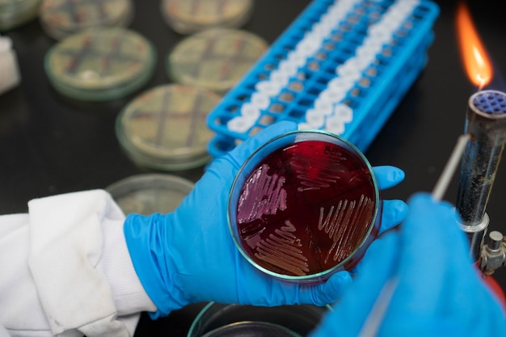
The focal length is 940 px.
The depth of the petri dish rim at (272, 147) is 0.58 m.
Out of the stacked petri dish at (100, 64) and the blue nitrile glove at (212, 250), the one further from the camera is the stacked petri dish.
The additional distance from the camera to the surface at (179, 7), beyond the surface at (326, 176), is 0.31 m.
The gas hose connector appears at a camera distance of 0.56 m.
